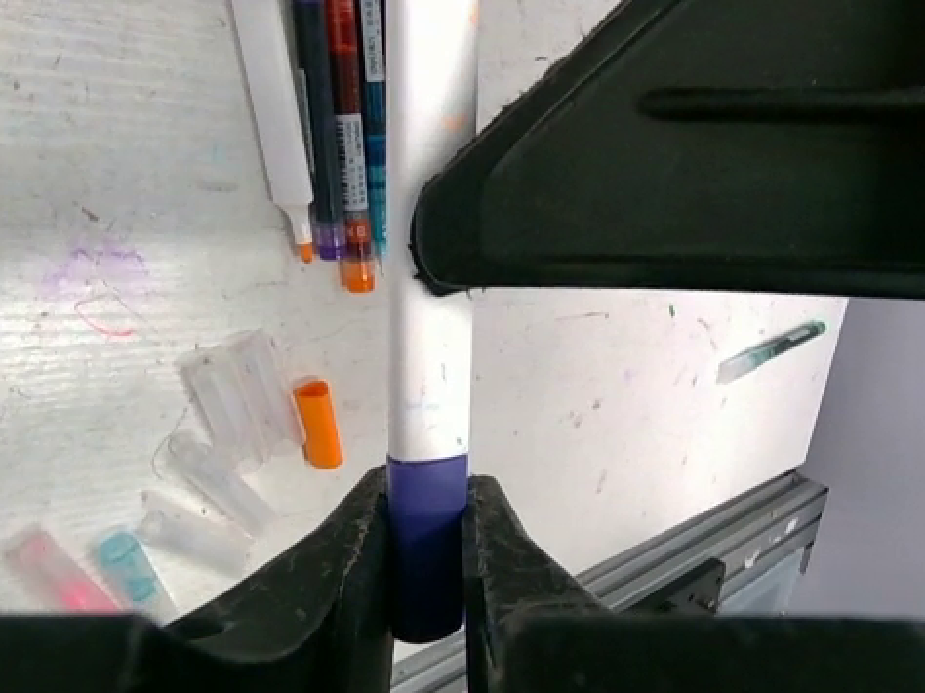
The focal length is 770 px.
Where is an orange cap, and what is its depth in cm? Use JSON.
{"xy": [313, 399], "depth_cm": 26.1}
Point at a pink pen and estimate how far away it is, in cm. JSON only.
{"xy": [36, 555], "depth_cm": 22.0}
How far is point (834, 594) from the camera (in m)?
0.73
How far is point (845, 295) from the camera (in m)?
0.10
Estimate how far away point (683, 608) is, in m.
0.55
